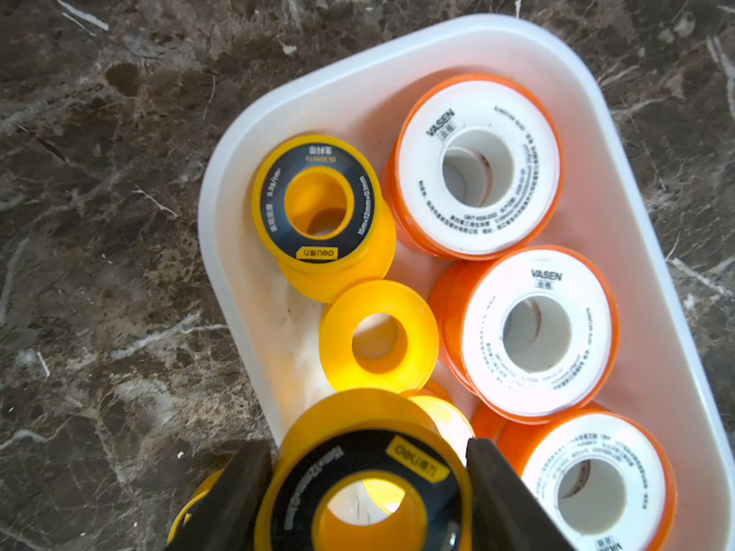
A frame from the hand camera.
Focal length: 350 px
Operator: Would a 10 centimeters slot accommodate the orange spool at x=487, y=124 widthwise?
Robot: Yes.
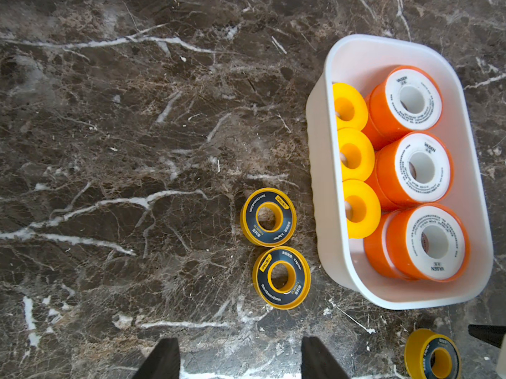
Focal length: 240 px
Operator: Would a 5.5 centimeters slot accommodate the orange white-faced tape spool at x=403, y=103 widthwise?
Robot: No.
